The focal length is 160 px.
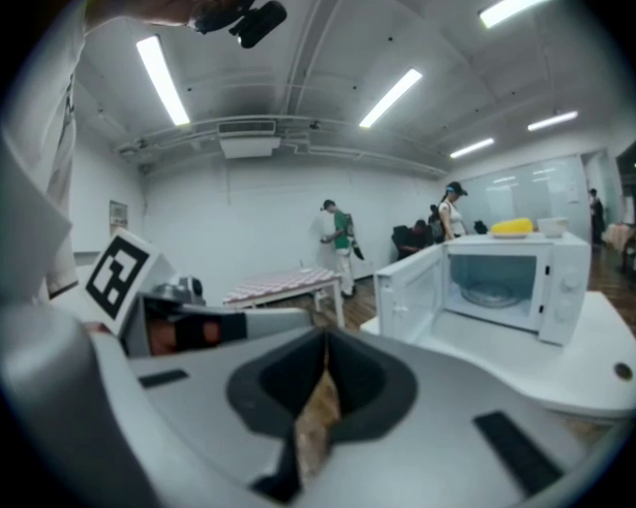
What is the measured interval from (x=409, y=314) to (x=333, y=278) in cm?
105.0

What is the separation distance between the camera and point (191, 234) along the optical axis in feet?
7.97

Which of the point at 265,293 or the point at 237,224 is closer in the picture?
the point at 265,293

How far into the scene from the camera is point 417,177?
4138 mm

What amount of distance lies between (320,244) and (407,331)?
2.90m

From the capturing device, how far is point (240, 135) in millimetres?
1988

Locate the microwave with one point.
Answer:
[508,287]

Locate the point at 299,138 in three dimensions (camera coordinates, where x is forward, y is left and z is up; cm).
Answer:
(242.6, 35.5, 208.0)

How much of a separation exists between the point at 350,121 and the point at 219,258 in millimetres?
3995

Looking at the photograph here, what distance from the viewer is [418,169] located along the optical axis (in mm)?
3924

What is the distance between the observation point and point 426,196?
4.23 metres

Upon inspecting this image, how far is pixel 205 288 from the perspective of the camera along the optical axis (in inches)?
99.03

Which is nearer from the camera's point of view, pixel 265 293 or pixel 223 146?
pixel 265 293

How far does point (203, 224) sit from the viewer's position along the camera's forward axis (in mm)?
2494

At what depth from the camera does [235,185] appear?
8.683 feet

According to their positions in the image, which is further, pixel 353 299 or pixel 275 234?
pixel 275 234

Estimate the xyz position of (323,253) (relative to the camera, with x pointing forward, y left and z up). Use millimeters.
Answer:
(3195, -106, 11)

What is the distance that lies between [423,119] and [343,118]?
2065 mm
